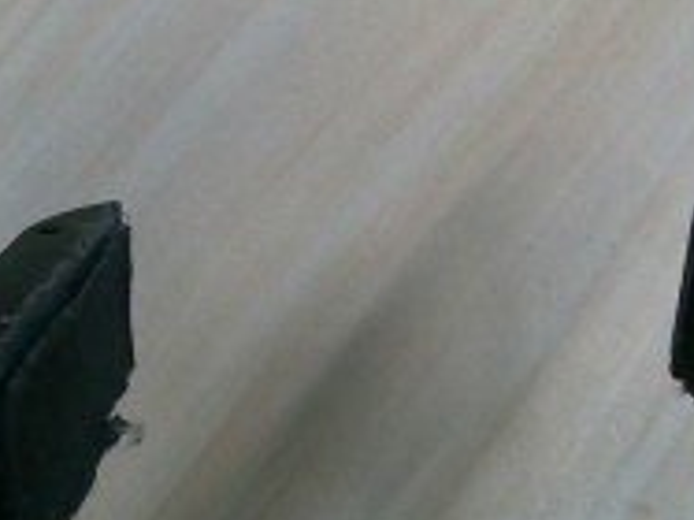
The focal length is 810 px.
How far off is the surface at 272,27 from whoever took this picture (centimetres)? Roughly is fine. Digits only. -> 15
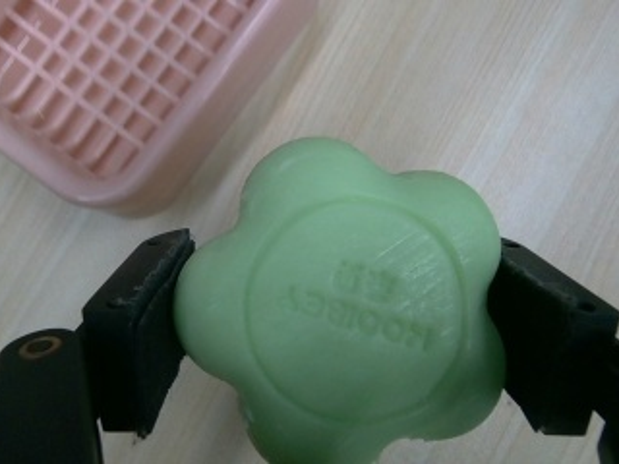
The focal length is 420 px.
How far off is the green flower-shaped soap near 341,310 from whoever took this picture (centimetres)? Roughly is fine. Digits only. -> 7
